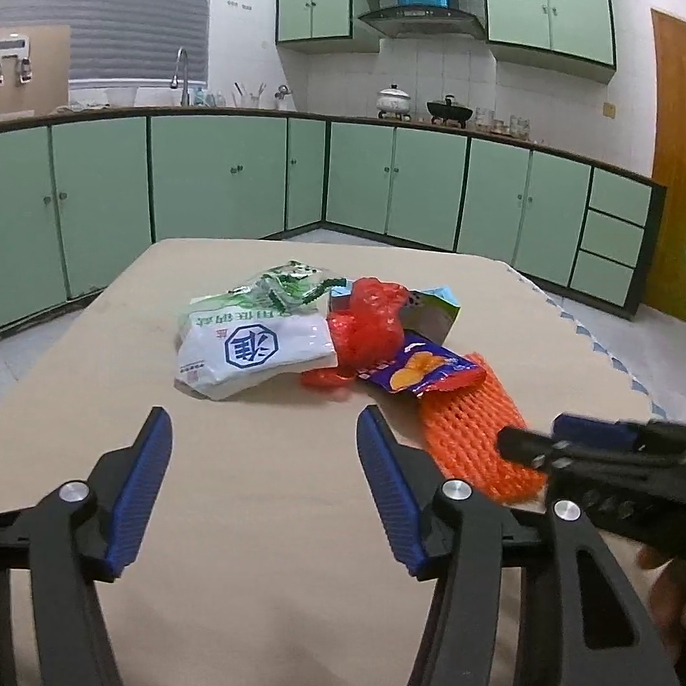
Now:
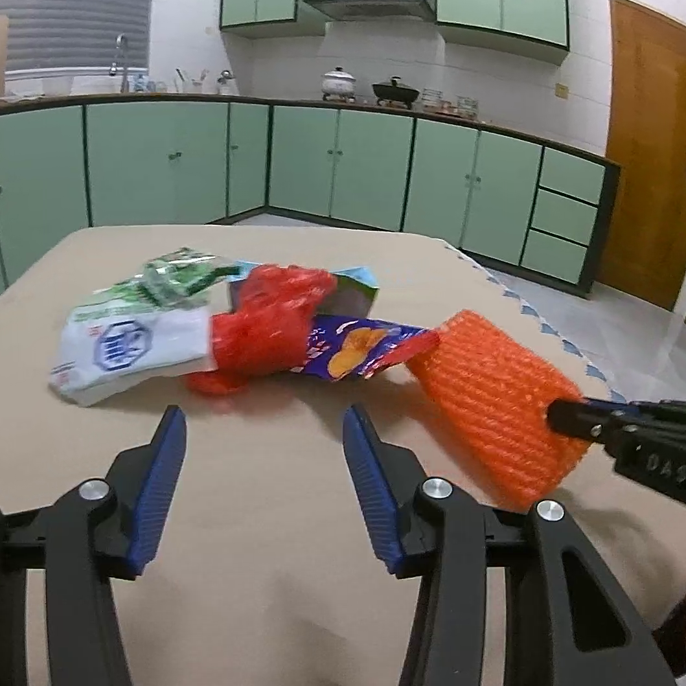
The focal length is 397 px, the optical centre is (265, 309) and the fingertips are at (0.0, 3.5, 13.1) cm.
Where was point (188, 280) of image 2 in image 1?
[303, 290]
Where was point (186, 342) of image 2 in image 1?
[308, 343]
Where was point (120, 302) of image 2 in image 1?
[237, 308]
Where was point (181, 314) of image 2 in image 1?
[299, 319]
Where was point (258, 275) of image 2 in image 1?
[360, 288]
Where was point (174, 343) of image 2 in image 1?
[298, 344]
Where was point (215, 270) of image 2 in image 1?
[324, 281]
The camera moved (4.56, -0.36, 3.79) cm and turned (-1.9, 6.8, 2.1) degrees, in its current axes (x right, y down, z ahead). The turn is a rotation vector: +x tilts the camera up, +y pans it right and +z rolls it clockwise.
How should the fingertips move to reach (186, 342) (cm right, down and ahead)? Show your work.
Same point in image 1: (308, 343)
Lens distortion: small
Corrected for the turn = (308, 343) rotated by (1.9, -6.8, -2.1) degrees = (262, 329)
Disparity in x = 262 - 186 = 76 px
Pixels from centre = 262 - 265 = -3 px
Depth = (focal length * move right - pixels from centre * move ahead) / disparity = (397 * 4.56 - (-3) * 3.79) / 76 = (1810.32 - (-11.37)) / 76 = 1821.69 / 76 = 24.0 cm
Right of the camera = (x - centre x) * depth / focal length = (186 - 265) * 24.0 / 397 = -4.8 cm
Down from the camera = (y - centre y) * depth / focal length = (342 - 309) * 24.0 / 397 = 2.0 cm
From the fingertips = (right, down, depth) - fingertips = (-4.8, 2.0, 24.0) - (0.0, 3.5, 13.1) = (-4.8, -1.5, 10.9) cm
Between the fingers? no
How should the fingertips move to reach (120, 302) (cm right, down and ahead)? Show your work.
Same point in image 1: (237, 308)
Lens distortion: too large to triangulate
Depth by eye ≈ 26.0 cm
Right of the camera ≈ -10.0 cm
Down from the camera ≈ -0.5 cm
From the fingertips = (right, down, depth) - fingertips = (-10.0, -0.5, 26.0) - (0.0, 3.5, 13.1) = (-10.0, -4.0, 12.9) cm
Between the fingers? no
